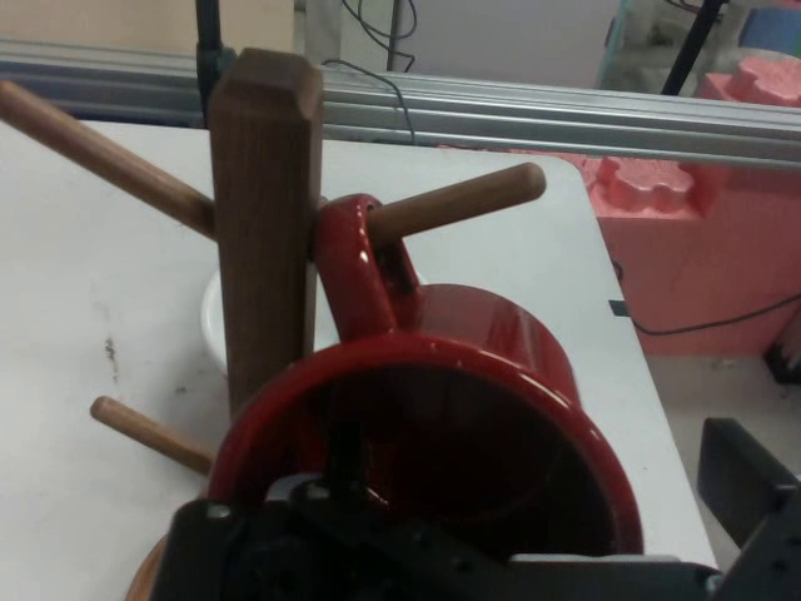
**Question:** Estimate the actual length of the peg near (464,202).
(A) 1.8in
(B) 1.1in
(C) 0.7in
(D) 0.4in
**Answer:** (A)

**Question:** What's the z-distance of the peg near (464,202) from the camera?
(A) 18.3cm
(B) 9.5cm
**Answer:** (A)

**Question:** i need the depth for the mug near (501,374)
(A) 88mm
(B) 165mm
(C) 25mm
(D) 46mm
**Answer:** (B)

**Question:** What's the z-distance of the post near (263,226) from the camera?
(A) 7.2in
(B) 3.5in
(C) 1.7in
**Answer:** (A)

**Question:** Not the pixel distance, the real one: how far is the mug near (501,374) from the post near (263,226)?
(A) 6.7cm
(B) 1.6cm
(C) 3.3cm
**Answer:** (A)

